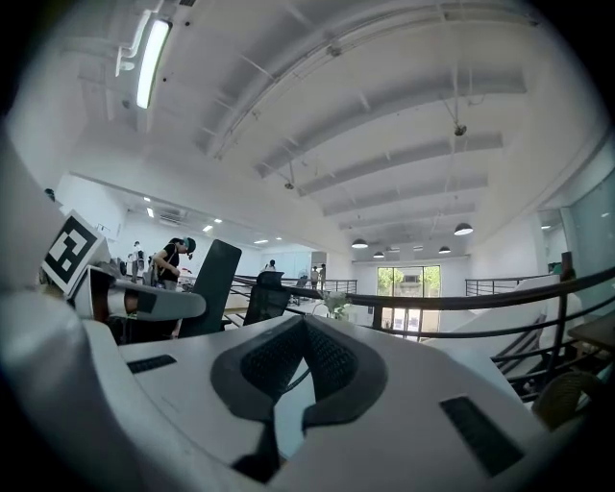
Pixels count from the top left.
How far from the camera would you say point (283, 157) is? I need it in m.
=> 2.93 m
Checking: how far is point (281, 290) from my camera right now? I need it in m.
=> 1.22 m
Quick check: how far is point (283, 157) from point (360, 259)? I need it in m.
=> 5.19 m
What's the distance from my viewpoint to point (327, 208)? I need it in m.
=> 5.33 m
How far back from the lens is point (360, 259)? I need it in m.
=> 6.29 m
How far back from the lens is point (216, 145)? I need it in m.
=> 2.27 m
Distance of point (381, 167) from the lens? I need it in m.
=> 2.94 m
